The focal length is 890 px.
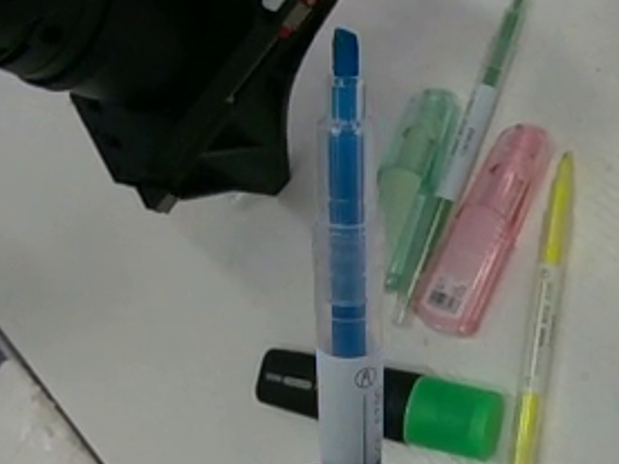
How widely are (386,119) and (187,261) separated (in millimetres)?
114

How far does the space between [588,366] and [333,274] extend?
0.212 meters

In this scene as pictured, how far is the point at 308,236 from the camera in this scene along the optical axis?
1.272 ft

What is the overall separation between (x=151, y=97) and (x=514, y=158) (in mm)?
136

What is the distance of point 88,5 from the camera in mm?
255

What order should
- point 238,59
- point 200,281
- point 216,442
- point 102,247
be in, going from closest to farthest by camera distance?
point 238,59 < point 216,442 < point 200,281 < point 102,247

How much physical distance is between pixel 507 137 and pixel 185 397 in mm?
180

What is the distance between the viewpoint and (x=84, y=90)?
289 mm

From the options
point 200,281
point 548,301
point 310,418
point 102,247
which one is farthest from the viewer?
point 102,247

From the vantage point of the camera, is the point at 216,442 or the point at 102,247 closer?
the point at 216,442

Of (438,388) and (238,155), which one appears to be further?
(238,155)

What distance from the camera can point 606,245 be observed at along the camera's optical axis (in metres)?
0.319

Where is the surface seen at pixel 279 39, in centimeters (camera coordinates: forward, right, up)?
(29.4, -0.9, 6.1)

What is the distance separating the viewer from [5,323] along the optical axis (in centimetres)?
46.9

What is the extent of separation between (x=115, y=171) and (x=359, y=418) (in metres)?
0.215

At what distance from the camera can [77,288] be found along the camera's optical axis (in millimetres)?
450

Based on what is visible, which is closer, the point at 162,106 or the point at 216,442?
the point at 162,106

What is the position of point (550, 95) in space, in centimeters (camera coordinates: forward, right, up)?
(34.9, 9.4, 5.3)

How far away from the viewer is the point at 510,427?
316 millimetres

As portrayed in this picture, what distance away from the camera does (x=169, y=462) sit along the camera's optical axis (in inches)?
15.36

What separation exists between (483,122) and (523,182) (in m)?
0.035

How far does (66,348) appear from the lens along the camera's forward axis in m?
0.442

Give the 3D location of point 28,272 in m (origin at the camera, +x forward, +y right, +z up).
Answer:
(0.472, -0.146, -0.022)
